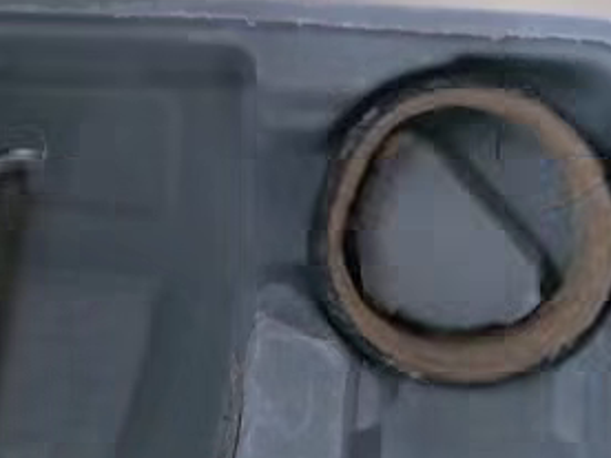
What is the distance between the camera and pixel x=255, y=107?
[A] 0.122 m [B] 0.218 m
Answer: [A]
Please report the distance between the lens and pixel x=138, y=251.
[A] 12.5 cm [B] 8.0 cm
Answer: [A]
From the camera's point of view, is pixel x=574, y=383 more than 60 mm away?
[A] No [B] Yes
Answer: [B]
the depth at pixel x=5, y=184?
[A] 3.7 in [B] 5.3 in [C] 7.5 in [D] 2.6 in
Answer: [A]
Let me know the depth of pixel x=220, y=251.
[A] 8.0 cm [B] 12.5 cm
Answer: [B]
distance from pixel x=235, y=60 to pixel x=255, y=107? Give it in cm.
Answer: 0.7 cm.
